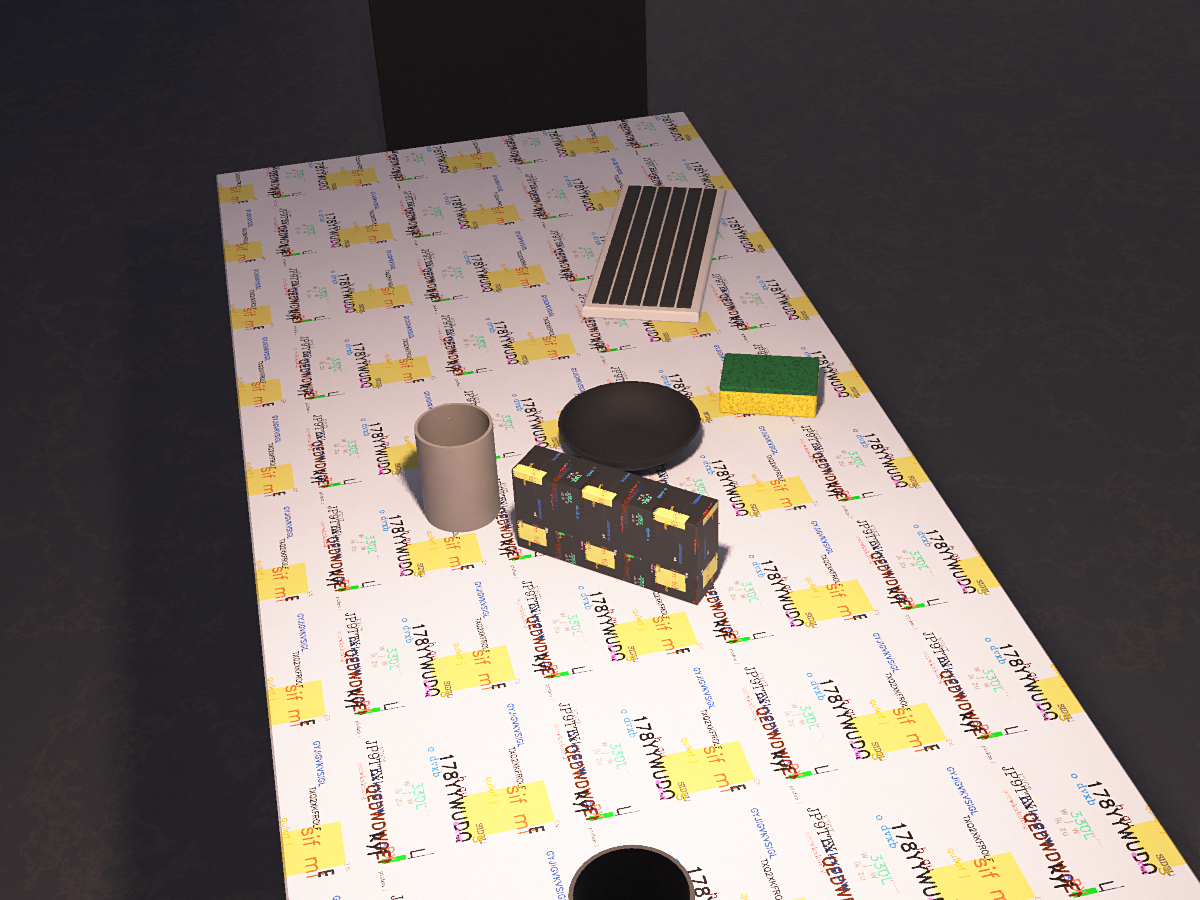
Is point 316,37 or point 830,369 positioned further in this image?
point 316,37

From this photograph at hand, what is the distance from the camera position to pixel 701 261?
1879mm

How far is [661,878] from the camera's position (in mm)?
1076

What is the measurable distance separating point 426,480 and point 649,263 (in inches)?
19.70

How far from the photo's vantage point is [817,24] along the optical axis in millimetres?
4412

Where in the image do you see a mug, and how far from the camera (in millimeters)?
(457, 470), 1472 millimeters

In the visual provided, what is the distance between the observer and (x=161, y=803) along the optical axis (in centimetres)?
223.9

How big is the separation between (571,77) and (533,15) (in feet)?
0.547

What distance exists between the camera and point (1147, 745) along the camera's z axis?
2.257 m

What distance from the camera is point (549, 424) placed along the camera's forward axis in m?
1.650

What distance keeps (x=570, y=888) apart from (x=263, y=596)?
519 mm

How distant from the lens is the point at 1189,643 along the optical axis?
2417mm

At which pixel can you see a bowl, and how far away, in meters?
(629, 424), 1.638 meters

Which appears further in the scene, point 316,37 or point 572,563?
point 316,37

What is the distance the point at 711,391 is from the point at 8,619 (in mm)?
1403

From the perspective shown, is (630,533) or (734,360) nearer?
(630,533)

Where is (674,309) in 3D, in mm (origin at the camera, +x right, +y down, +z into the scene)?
(82, -155, 1795)

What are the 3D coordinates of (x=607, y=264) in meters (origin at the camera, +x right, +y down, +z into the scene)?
(0.009, -0.214, 1.875)

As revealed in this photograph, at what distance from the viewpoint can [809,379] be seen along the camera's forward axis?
1639 millimetres
